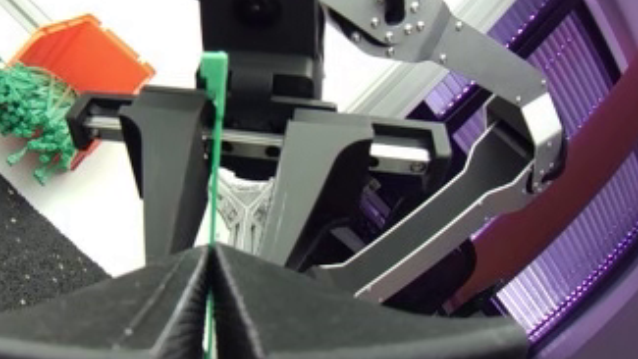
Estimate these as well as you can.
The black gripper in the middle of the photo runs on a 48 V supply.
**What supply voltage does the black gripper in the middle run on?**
The black gripper runs on a 48 V supply.

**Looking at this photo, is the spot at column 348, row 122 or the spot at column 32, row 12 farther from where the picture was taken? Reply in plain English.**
That's the spot at column 32, row 12.

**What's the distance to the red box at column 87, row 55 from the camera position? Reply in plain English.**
Roughly 22.6 inches.

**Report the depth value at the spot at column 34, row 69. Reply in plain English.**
Approximately 17.0 inches.

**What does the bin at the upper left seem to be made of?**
Orange plastic

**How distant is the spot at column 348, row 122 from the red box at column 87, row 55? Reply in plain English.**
That's roughly 22.2 inches.

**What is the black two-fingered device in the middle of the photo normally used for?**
It is normally used for gripping and holding objects.

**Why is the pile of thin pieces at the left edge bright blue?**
The thin pieces at the left edge are green, not blue.

